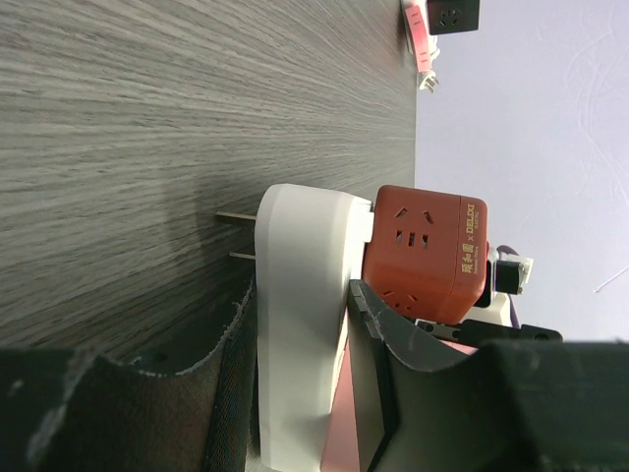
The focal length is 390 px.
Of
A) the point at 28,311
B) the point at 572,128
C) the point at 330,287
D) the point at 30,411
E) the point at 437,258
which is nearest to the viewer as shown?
the point at 30,411

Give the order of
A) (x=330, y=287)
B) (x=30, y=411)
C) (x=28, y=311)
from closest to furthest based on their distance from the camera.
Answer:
(x=30, y=411), (x=28, y=311), (x=330, y=287)

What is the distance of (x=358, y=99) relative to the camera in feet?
1.010

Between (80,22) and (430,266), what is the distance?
0.159 m

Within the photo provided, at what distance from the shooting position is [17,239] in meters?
0.078

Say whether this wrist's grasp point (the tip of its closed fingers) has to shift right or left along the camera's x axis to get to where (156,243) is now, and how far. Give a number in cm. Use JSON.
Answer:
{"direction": "left", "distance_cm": 4.4}

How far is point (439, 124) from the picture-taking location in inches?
26.19

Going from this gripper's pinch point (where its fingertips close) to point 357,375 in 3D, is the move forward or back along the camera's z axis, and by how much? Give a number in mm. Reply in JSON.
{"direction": "back", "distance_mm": 35}

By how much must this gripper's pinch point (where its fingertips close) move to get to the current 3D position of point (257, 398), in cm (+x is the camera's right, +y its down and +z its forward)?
(-2.3, 5.4, 2.4)

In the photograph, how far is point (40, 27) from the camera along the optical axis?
3.17 inches

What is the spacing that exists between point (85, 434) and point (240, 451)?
0.073 metres

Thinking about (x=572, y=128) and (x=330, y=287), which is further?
(x=572, y=128)

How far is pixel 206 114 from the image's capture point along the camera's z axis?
13.3 centimetres

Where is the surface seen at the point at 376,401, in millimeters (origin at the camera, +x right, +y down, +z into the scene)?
(13, 35, 82)

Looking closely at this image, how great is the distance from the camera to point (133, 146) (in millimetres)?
104

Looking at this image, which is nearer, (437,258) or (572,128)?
(437,258)

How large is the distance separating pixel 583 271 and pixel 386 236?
60.0cm

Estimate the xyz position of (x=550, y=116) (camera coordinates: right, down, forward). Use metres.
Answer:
(0.373, -0.192, 0.604)

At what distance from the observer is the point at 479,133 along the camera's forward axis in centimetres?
64.6

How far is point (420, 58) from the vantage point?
0.458m

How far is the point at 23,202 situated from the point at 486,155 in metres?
0.681

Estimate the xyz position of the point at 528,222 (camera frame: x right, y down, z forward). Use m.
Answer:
(0.359, -0.026, 0.646)

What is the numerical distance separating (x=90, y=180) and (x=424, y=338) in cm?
8.7

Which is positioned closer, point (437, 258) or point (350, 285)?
point (350, 285)

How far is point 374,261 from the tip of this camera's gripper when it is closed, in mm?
51

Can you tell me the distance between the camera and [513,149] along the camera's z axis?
0.632m

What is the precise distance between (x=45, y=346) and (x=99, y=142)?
49mm
